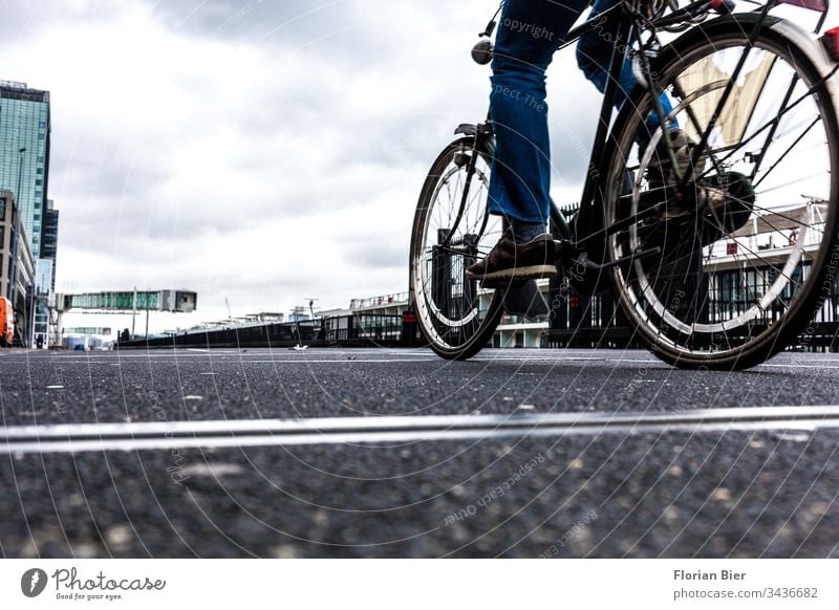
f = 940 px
how long the brown leather shoe at column 515, row 261 in real life
Reply in plain English. I'd put the brown leather shoe at column 515, row 261 at 0.26 m.
Length of the shoe sole at column 517, row 274? Reply in plain English. Estimated 0.26 m.
how far the brown leather shoe at column 515, row 261 from the shoe sole at column 517, row 274
Reply in plain English. Roughly 0.04 m in a straight line.
Tell me the distance from the viewpoint to the shoe sole at column 517, row 274. Reply in plain English. That's 2.75 m.
